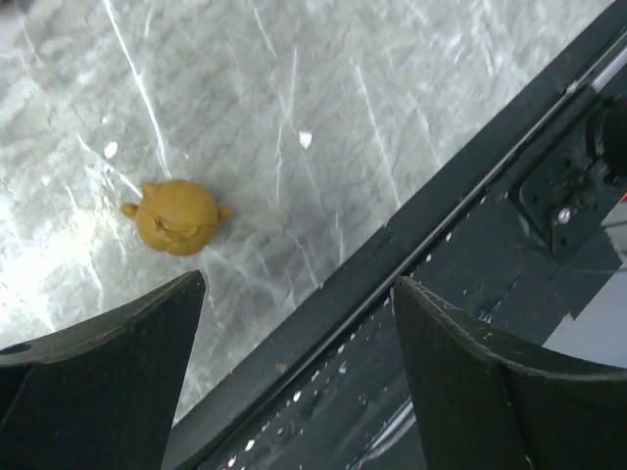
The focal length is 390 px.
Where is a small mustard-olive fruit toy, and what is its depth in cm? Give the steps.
Pixel: (177, 215)
Edges: (147, 245), (197, 185)
Span in pixels = √((197 - 147)² + (245 - 185)²) = 78 px
Actual span ≈ 3.5 cm
Distance from the camera = focal length · actual span / span in pixels = 390 · 3.5 / 78 = 17.5 cm
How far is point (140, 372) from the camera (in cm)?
9.8
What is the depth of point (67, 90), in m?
0.194
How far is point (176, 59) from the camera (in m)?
0.209
